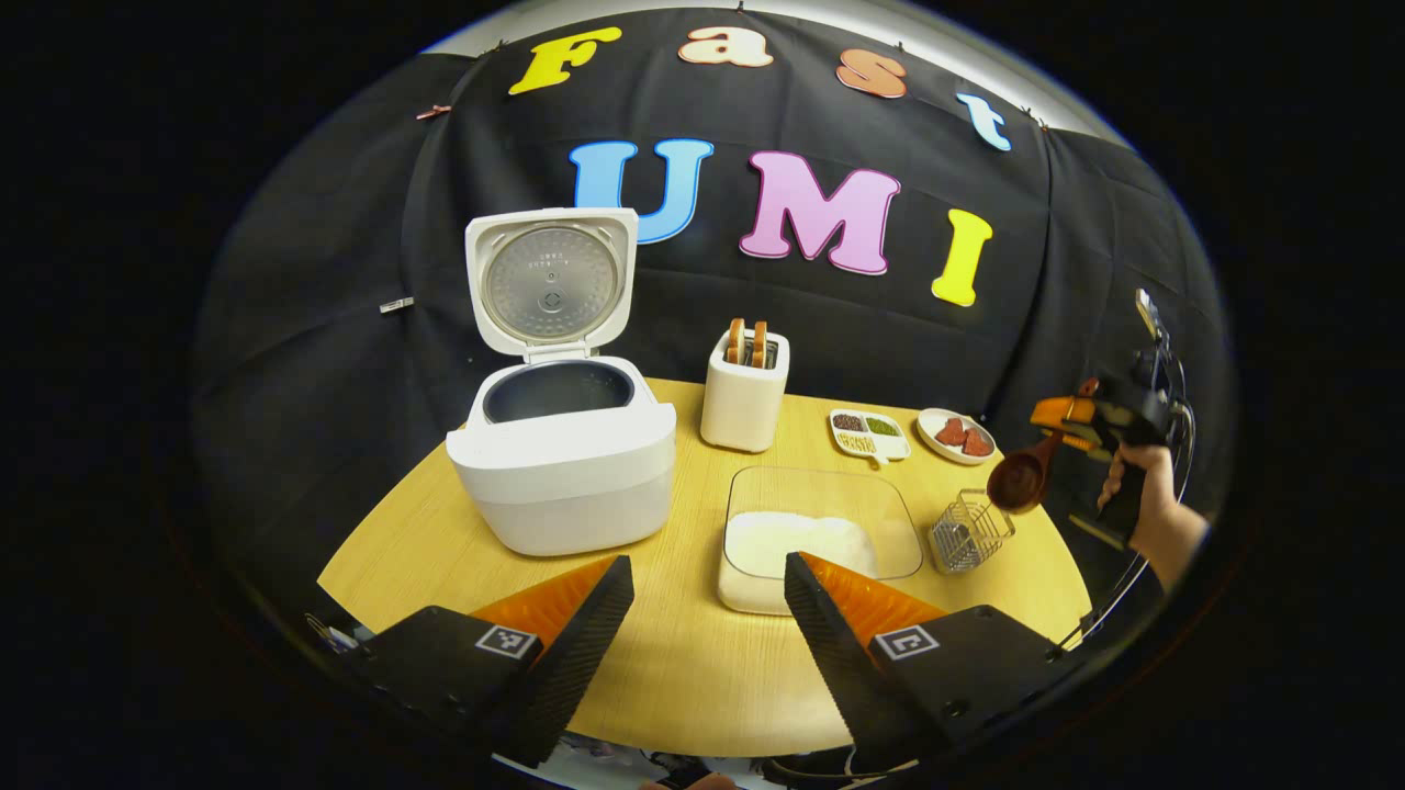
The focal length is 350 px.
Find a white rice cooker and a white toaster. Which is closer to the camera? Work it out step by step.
White rice cooker: at (561, 467), depth: about 27.3 cm
White toaster: at (746, 390), depth: about 51.7 cm
Comparison: 27.3 < 51.7
Answer: white rice cooker
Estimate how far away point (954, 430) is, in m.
0.649
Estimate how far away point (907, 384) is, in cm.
81.6
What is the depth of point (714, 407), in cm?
55.7
